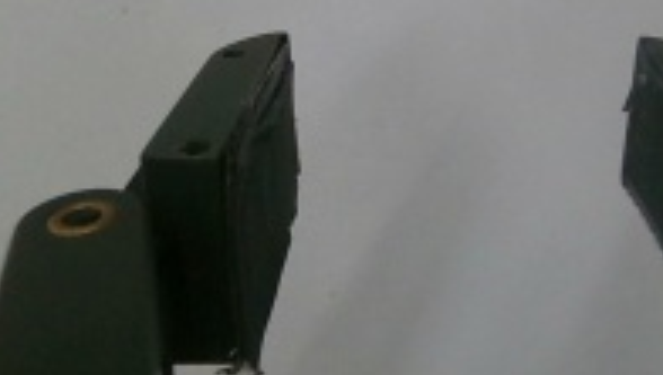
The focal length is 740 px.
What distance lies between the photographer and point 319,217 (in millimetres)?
169

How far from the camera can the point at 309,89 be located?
177 mm

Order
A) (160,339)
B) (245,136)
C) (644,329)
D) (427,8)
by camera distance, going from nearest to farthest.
(160,339), (245,136), (644,329), (427,8)

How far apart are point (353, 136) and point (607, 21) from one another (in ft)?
0.238

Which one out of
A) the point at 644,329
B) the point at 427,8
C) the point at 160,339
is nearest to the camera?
the point at 160,339

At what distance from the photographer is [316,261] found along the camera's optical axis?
16.7cm

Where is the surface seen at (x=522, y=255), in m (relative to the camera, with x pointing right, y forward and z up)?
(0.044, 0.166, -0.015)

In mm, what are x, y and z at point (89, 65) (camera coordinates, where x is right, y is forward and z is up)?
(-57, 180, 29)

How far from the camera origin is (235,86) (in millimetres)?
96

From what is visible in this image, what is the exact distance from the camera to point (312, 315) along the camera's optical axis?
16.4cm

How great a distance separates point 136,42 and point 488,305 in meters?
0.104

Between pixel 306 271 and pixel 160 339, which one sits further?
pixel 306 271

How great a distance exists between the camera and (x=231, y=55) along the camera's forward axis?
110mm

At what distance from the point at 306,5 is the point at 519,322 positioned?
0.092 metres

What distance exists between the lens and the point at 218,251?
8.4cm

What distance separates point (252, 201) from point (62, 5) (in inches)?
4.72

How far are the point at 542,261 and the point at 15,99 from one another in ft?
0.418

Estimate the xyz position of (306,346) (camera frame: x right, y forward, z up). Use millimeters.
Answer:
(-5, 162, -33)

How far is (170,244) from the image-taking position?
0.084 metres

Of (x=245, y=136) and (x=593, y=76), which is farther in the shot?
(x=593, y=76)

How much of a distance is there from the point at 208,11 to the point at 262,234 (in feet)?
0.342

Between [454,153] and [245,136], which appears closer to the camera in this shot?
[245,136]

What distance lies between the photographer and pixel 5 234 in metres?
0.170
